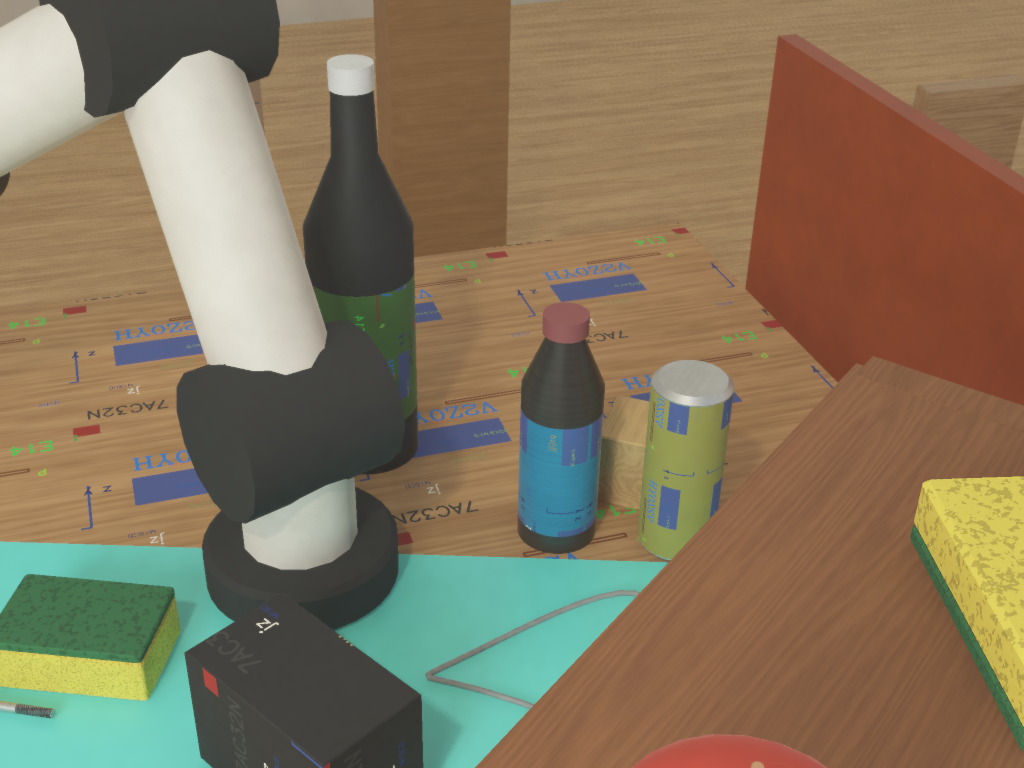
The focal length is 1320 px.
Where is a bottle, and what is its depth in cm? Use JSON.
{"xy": [365, 239], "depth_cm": 87.8}
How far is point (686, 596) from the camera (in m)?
0.420
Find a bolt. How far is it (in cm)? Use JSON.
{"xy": [27, 709], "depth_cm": 76.6}
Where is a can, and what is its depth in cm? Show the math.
Pixel: (683, 453)
Opposite edges: (645, 457), (723, 464)
Size in the image = sqrt((723 - 645)^2 + (464 - 457)^2) = 78 px
Real size: about 5.0 cm
Distance from the camera = focal length * real size / size in the image = 1320 * 5.0 / 78 = 84.6 cm
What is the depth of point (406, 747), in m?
0.689
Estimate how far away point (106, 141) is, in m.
3.347
